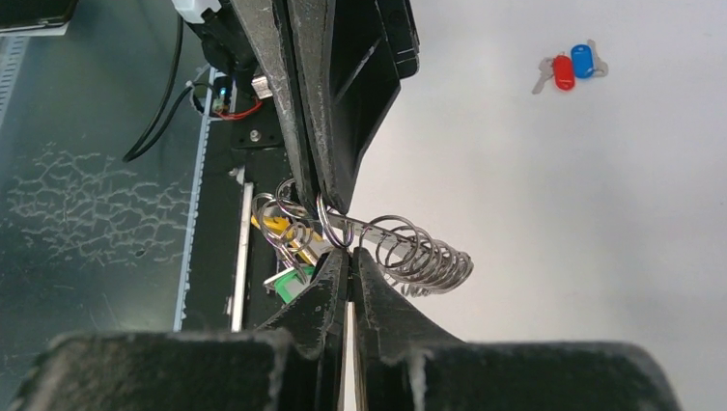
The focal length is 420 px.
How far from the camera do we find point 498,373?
32 mm

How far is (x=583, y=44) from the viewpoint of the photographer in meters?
0.495

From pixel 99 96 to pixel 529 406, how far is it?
2.322 ft

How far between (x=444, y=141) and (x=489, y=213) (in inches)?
3.94

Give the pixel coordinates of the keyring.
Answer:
[419,258]

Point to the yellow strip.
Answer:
[274,225]

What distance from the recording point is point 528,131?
47.5cm

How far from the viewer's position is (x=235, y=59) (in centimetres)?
44.3

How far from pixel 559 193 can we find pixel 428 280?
1.091 ft

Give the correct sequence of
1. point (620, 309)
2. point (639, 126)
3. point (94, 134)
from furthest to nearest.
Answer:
1. point (94, 134)
2. point (639, 126)
3. point (620, 309)

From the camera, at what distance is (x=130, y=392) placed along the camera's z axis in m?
0.031

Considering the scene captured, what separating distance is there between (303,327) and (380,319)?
0.016m

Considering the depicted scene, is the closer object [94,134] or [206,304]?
[206,304]

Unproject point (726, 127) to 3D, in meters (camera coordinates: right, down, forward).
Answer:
(0.381, -0.082, 0.441)

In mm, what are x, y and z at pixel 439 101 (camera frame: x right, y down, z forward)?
(92, -126, 506)

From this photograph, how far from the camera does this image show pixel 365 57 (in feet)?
0.516

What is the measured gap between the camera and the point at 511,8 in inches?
21.13

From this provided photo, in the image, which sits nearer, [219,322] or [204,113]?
[219,322]

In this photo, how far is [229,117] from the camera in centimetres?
53.4
